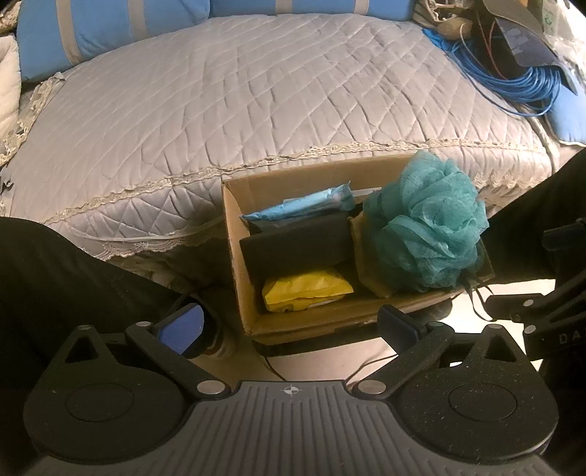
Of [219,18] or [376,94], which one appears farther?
[219,18]

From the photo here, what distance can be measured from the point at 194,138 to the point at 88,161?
0.172 metres

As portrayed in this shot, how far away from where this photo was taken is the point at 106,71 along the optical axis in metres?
0.420

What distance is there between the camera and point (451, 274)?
0.199 m

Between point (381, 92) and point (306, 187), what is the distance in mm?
230

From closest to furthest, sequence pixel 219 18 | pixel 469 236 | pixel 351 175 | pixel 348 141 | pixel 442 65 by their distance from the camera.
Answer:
1. pixel 469 236
2. pixel 351 175
3. pixel 348 141
4. pixel 442 65
5. pixel 219 18

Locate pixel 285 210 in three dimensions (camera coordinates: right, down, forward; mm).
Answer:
(-5, -34, 280)

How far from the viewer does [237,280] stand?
22.6 centimetres

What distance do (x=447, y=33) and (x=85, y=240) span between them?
924 millimetres

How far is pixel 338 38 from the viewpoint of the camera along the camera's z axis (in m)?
0.462

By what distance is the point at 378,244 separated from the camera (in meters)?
0.227

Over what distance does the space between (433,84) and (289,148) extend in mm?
335

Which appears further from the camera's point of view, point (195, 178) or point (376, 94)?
point (376, 94)

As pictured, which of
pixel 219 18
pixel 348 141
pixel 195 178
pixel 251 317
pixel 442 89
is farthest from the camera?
pixel 219 18

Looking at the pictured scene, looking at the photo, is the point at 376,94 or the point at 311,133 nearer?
the point at 311,133

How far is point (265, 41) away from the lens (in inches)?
17.62

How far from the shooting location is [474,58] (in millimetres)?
447

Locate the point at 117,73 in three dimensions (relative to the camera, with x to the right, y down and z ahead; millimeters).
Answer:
(-372, -363, 409)

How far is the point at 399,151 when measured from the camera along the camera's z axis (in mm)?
345

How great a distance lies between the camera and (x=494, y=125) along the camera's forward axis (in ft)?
1.221

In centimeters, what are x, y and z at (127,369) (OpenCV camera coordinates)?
(-4.4, 3.4, 5.7)

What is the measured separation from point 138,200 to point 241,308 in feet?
0.672

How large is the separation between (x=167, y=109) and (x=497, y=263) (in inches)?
21.02
